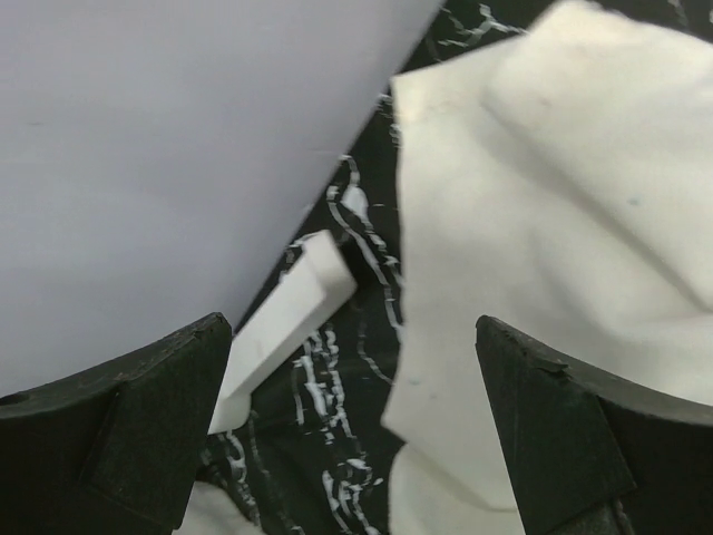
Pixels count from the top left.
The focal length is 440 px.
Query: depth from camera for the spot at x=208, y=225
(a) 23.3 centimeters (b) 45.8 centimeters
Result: a
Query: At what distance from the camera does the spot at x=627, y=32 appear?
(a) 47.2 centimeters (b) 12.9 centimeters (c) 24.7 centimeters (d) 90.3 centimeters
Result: b
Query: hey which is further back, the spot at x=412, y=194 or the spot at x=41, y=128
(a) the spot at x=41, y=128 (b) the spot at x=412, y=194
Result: b
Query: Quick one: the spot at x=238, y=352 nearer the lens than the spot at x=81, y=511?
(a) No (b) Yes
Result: a
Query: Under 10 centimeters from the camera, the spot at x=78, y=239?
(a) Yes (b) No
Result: b
